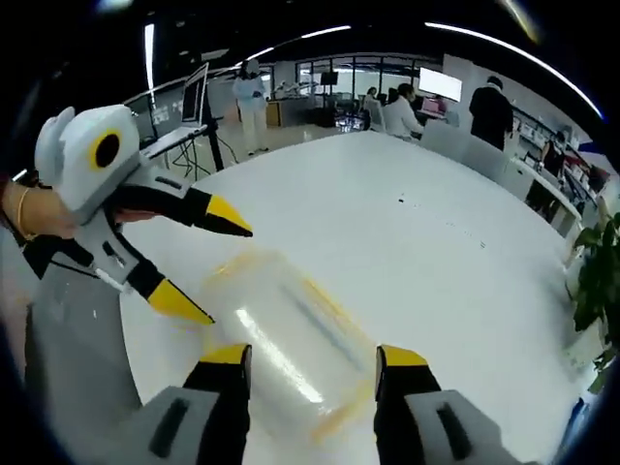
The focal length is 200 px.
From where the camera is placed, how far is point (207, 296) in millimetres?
256

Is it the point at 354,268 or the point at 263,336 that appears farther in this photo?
the point at 354,268

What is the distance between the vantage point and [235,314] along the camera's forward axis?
23.9cm

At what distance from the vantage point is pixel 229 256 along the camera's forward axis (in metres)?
0.310

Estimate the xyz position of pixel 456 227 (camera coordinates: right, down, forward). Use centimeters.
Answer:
(31.0, -4.5, 35.5)

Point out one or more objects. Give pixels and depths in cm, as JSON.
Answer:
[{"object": "stand", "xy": [214, 145], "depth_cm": 73.9}]

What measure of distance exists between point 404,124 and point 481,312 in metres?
2.131

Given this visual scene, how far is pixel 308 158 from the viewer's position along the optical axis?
24.08 inches

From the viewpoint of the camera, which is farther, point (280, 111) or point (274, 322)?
point (280, 111)

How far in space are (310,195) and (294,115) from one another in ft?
14.812

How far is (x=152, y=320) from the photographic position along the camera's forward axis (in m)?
0.222

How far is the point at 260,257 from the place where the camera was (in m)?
0.309

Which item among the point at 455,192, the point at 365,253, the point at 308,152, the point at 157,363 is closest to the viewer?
the point at 157,363

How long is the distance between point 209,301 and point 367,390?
22.7 centimetres

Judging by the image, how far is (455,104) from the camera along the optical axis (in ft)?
6.897

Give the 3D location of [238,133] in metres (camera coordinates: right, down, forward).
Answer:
(-1.654, -2.622, 3.921)

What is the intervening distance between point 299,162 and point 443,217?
43.4cm

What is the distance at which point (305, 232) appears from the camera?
0.346 metres
